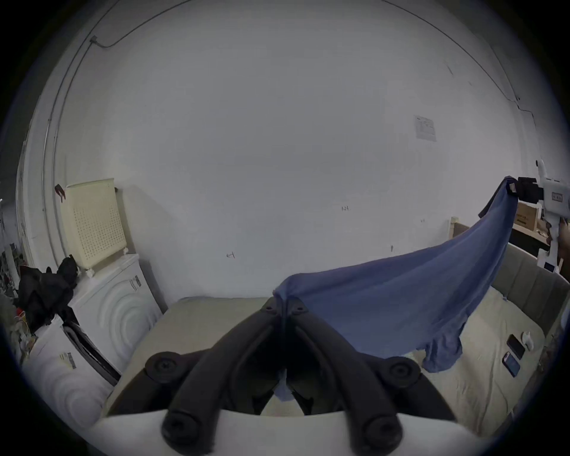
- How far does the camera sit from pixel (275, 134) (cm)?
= 73.1
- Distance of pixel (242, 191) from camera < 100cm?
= Yes
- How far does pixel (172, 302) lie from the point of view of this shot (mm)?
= 976
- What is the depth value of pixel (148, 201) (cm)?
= 78.4
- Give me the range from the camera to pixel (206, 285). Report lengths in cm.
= 93.3
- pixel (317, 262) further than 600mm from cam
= Yes
